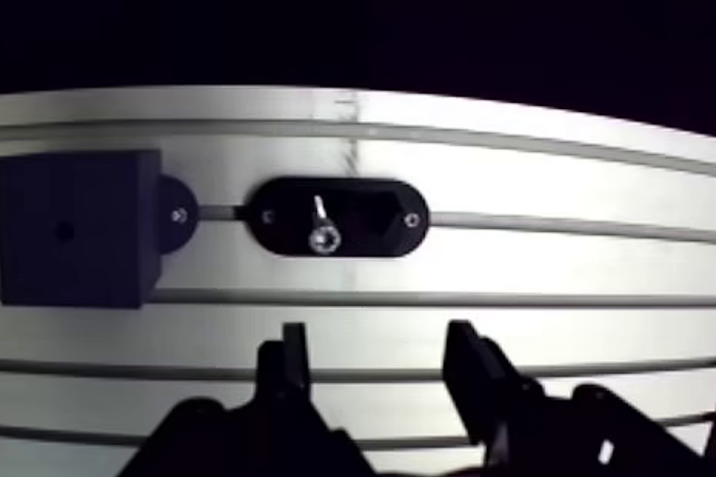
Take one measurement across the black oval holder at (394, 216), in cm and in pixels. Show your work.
True size ≈ 11.0 cm
Opposite edges: (239, 217), (430, 217)
Apparent size = 430 − 239 = 191 px
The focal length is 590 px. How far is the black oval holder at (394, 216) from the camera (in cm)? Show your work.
Depth = focal length × true size ÷ apparent size = 590 × 11.0 ÷ 191 = 34.0 cm
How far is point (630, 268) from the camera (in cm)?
35.3
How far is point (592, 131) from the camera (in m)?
0.331
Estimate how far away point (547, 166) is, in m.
0.336
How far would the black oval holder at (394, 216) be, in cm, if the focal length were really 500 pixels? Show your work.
Depth = focal length × true size ÷ apparent size = 500 × 11.0 ÷ 191 = 28.8 cm
